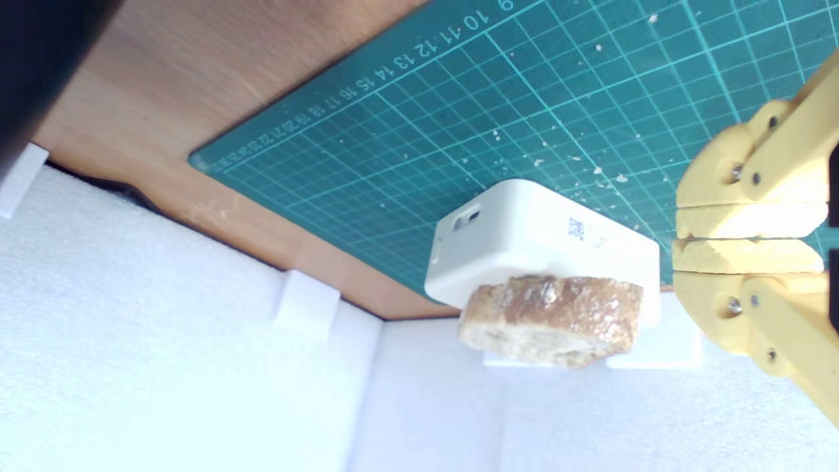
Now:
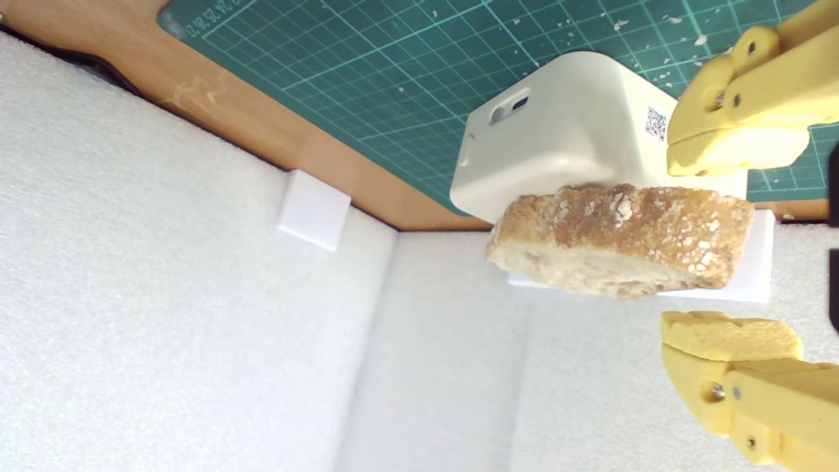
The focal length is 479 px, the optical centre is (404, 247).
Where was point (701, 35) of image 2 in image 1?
[597, 167]
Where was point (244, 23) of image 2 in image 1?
[259, 162]
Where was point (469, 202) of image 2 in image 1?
[440, 292]
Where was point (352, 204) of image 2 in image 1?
[342, 298]
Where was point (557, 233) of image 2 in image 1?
[506, 314]
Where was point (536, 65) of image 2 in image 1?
[483, 188]
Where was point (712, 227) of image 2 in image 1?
[613, 305]
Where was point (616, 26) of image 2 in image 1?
[536, 163]
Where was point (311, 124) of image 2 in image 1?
[308, 232]
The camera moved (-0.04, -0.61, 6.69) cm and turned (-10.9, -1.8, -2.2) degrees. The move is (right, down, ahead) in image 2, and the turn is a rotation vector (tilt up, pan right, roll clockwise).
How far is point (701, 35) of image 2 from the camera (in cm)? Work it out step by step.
Match in image 1: (597, 167)
Lens distortion: small
Corrected for the turn = (597, 167) rotated by (10.9, 1.8, 2.2) degrees = (630, 76)
Parallax in x = 630 − 701 = -71 px
Pixels from centre = 630 − 404 = 226 px
Depth = (focal length × move right − pixels from centre × move ahead) / parallax = (479 × (-0.04) − 226 × 6.69) / (-71) = (-19.16 − 1511.94) / (-71) = -1531.1 / (-71) = 21.6 cm
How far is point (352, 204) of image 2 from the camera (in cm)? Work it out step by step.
Match in image 1: (342, 298)
Lens distortion: small
Corrected for the turn = (342, 298) rotated by (10.9, 1.8, 2.2) degrees = (357, 204)
Parallax in x = 357 − 352 = 5 px, too small to triangulate
Depth ≈ 59.9 cm
